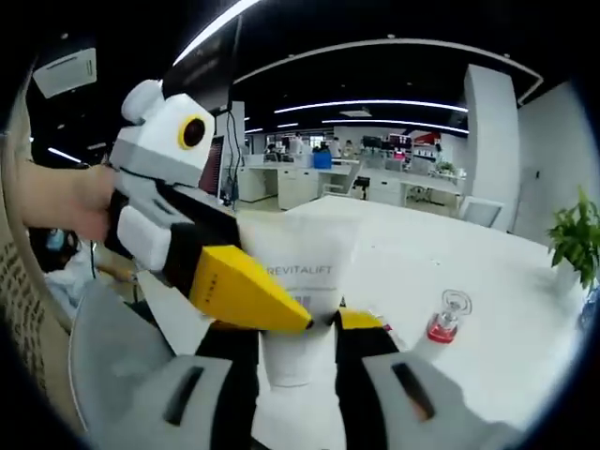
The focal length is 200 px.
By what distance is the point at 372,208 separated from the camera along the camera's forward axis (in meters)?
1.023

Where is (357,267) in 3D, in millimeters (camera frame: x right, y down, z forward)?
(160, 118, 508)

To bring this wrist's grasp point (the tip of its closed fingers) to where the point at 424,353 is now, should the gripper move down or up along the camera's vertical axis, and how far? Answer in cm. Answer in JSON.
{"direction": "down", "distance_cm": 9.7}

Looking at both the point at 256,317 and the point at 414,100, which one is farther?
the point at 414,100

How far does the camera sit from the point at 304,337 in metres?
0.100

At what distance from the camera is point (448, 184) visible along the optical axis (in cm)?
226.2

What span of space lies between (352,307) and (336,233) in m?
0.340

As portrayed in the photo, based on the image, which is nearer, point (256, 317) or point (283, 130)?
point (256, 317)

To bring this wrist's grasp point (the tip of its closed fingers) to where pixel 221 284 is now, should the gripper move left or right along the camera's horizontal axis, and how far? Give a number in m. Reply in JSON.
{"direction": "left", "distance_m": 0.043}

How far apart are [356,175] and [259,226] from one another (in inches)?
88.67

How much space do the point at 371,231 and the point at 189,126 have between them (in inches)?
28.47

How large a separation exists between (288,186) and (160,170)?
3071mm

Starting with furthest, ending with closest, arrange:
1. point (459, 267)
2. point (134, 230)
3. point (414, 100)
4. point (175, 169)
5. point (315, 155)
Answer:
point (414, 100)
point (315, 155)
point (459, 267)
point (175, 169)
point (134, 230)

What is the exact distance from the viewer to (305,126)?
543.7 centimetres

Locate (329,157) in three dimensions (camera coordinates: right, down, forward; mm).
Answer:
(494, -1053, 3001)

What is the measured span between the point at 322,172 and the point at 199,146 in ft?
8.956

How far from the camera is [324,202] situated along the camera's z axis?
1153 mm

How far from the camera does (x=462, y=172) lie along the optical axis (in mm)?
3516

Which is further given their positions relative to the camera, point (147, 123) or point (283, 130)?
point (283, 130)

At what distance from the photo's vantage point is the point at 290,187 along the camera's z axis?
10.197 ft

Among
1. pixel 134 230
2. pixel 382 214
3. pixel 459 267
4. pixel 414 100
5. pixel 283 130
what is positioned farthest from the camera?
pixel 283 130

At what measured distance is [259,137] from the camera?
543.9 centimetres

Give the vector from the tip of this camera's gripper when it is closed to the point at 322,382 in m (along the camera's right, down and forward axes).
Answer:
(0.024, 0.176, 0.090)

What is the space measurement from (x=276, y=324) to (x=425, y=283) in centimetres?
48.1

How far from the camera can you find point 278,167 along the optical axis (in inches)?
125.47

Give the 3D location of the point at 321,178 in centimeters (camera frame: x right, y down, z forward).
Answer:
(32.9, -66.1, 281.2)

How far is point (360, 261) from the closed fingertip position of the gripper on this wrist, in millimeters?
445
